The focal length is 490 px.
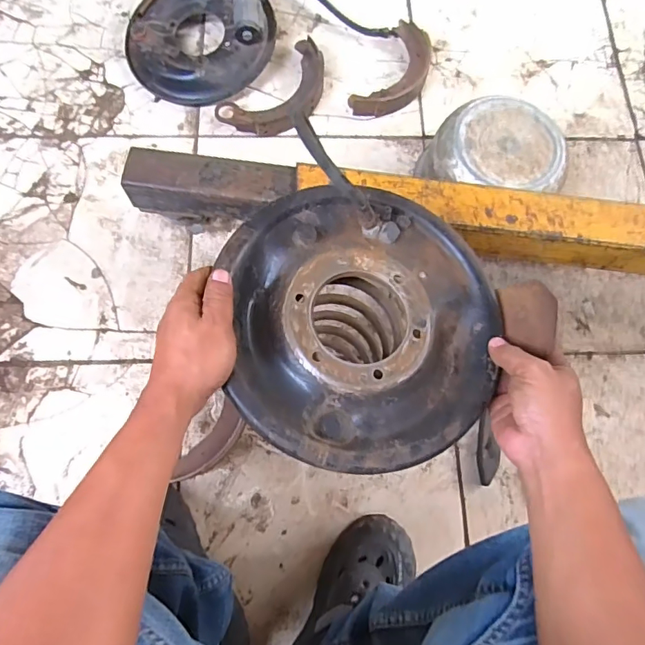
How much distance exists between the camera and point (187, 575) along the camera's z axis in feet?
1.640

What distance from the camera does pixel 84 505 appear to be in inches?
11.74

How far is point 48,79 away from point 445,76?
0.719 meters

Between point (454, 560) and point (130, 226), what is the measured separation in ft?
2.208

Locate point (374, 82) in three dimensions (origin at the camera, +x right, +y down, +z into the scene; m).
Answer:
(0.096, -0.442, 0.900)

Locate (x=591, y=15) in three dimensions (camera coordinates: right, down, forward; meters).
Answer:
(0.534, -0.609, 0.970)

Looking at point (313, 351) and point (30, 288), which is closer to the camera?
point (313, 351)

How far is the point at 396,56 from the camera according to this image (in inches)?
36.07

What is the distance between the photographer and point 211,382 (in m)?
0.383

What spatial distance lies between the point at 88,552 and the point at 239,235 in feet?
0.901

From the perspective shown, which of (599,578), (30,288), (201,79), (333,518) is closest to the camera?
(599,578)

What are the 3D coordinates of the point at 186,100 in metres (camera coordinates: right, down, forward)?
(-0.242, -0.393, 0.866)

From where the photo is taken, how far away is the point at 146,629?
334 mm

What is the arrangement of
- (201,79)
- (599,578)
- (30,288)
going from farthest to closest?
(201,79), (30,288), (599,578)

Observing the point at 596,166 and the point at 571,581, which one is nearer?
the point at 571,581

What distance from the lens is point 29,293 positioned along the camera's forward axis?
765mm

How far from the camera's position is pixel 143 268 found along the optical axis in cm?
77.4

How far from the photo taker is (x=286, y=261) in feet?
1.519

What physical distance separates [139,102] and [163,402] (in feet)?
2.349

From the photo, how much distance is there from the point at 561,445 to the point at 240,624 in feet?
1.526

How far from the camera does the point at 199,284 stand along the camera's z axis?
1.384ft

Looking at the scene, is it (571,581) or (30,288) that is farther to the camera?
(30,288)

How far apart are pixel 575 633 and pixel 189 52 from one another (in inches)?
39.76
